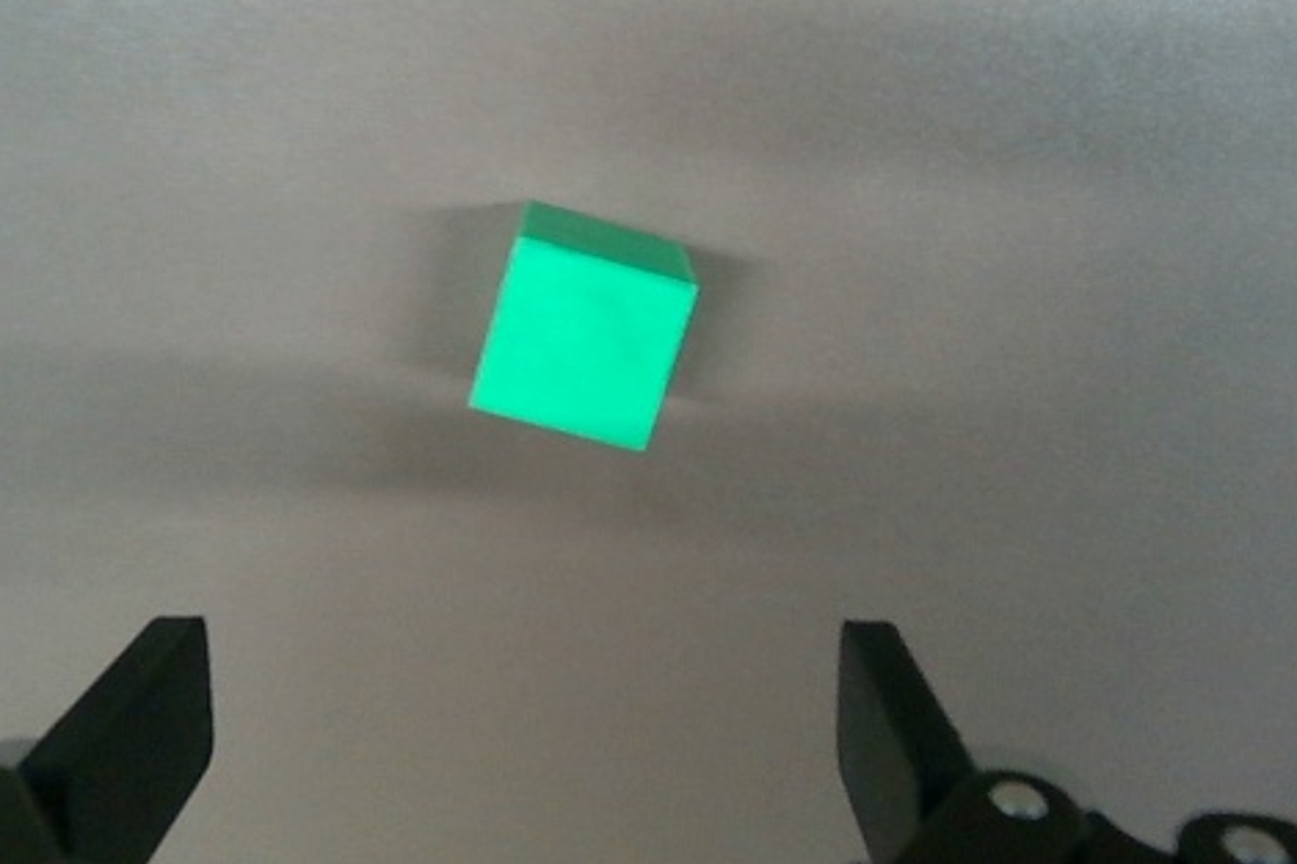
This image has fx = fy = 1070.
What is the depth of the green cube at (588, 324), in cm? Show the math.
Real span ~ 4.5 cm
Endpoints: (559, 429), (617, 224)
Span in the image = sqrt((617 - 559)**2 + (429 - 224)**2) = 213 px
Distance from the camera = focal length * real span / span in the image = 1070 * 4.5 / 213 = 22.6 cm
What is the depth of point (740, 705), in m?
0.268
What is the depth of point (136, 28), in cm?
22.5
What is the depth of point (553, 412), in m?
0.216
